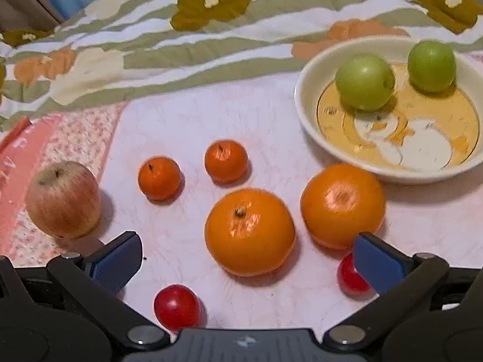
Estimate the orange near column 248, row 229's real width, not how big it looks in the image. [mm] 58 millimetres
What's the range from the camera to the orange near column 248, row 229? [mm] 209 millimetres
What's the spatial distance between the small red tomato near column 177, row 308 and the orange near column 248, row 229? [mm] 70 millimetres
